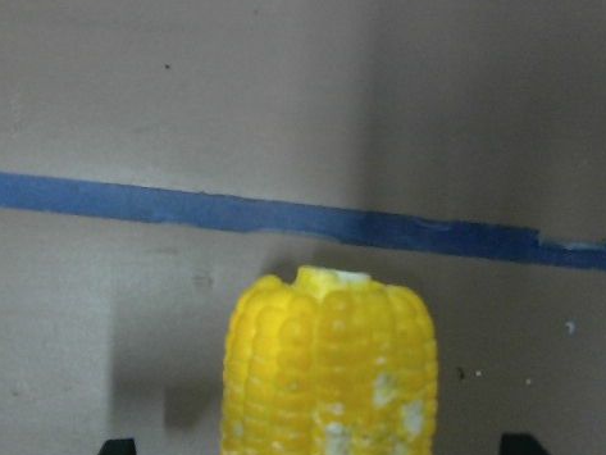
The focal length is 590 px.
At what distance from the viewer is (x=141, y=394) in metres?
0.169

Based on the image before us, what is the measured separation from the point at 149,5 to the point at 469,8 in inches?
3.57

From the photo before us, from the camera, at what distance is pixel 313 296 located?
134 mm

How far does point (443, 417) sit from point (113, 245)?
10.8 cm

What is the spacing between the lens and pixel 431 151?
0.173 meters

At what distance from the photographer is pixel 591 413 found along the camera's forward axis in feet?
0.581

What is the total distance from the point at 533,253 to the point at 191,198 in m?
0.099

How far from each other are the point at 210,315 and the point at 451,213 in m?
0.075

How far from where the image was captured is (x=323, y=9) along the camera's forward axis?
17.0 cm

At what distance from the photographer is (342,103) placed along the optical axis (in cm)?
17.1

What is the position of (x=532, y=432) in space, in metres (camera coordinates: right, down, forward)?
(0.067, 0.060, 0.176)

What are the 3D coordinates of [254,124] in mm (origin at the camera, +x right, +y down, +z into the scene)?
(-14, -29, 169)

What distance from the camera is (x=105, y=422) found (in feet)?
0.553

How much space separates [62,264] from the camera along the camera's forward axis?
0.167 metres

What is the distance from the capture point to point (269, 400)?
12.7cm

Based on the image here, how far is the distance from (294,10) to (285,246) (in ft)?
0.219

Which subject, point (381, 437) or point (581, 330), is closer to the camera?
point (381, 437)

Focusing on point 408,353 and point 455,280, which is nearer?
point 408,353

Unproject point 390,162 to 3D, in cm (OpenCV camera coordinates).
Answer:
(2.5, -1.9, 17.2)

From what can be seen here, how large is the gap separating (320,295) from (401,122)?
6.4 centimetres
